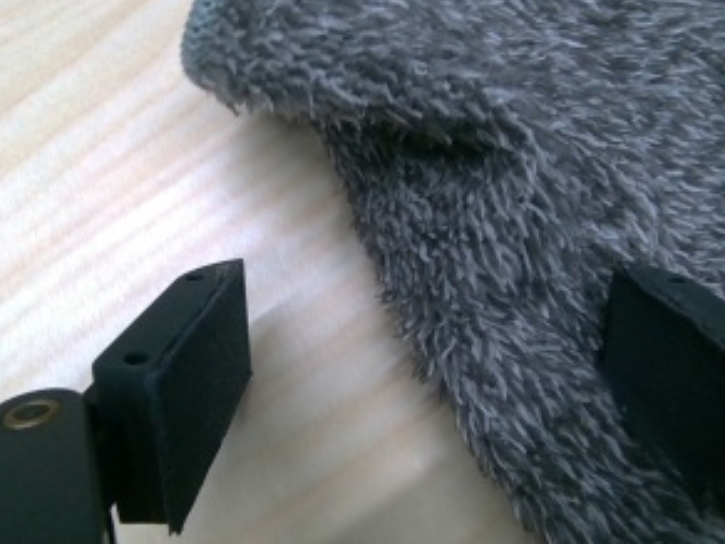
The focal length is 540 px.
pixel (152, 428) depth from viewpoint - 6.4 cm
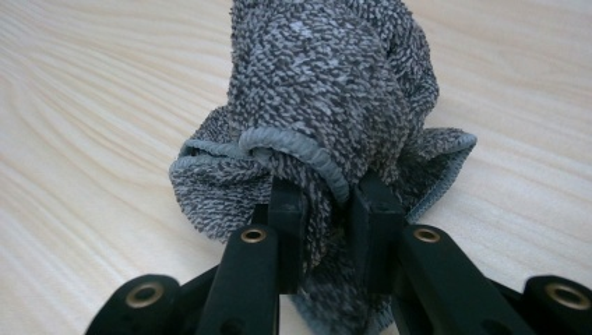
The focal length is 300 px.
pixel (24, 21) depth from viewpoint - 25.7 cm
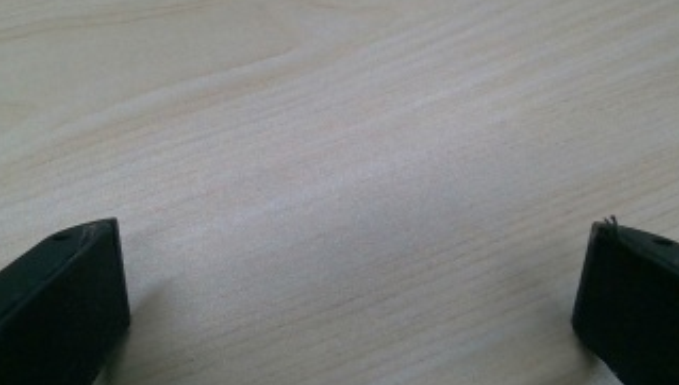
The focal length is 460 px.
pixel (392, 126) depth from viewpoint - 12.2 cm
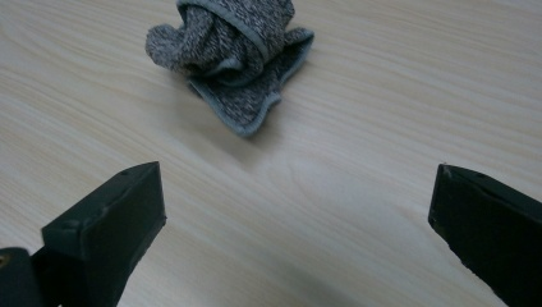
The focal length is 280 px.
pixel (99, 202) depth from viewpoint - 6.3 cm
